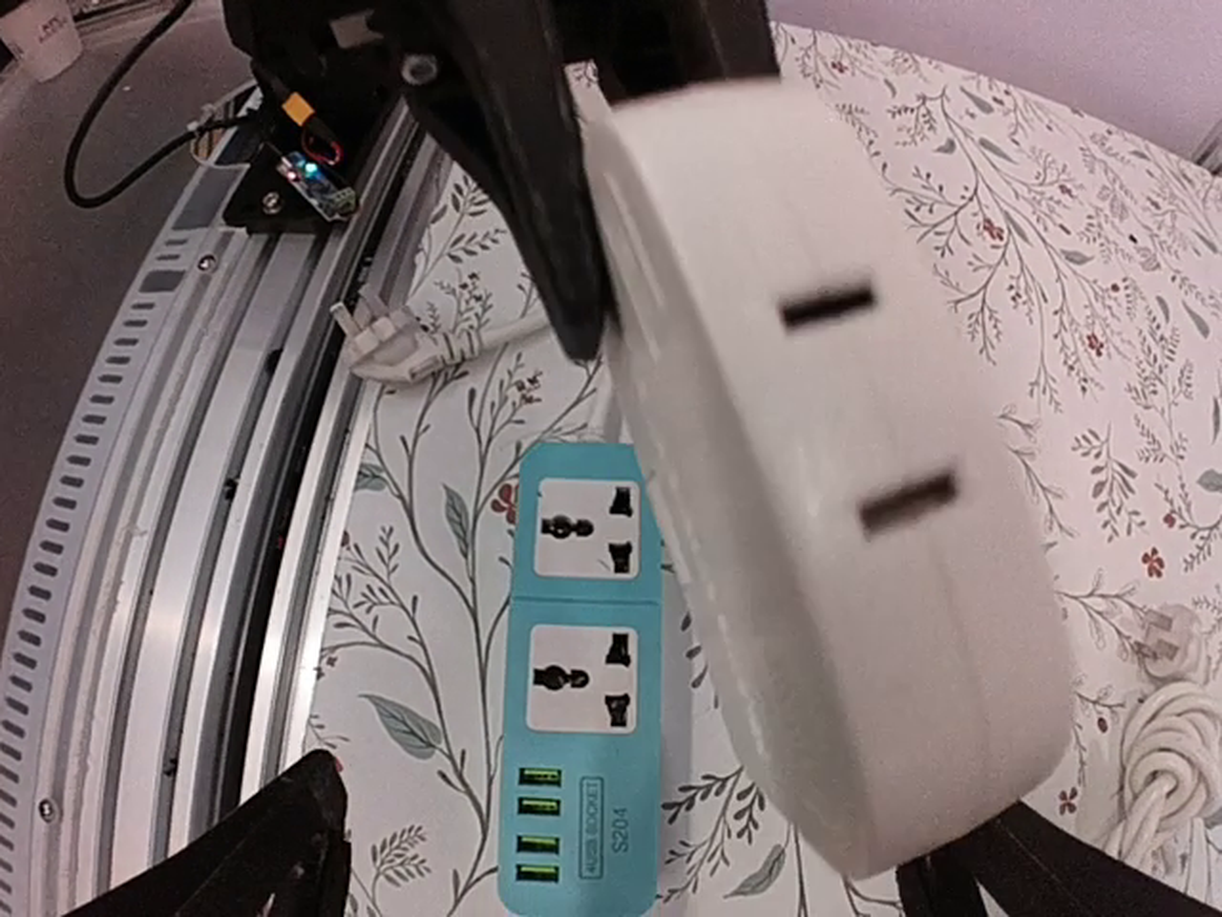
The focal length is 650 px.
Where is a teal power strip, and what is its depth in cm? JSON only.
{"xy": [583, 663], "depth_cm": 19.6}
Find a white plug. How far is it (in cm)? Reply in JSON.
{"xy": [837, 497], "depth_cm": 3.6}
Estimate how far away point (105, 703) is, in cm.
20.0
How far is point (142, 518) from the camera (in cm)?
23.3
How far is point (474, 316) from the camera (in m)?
0.281
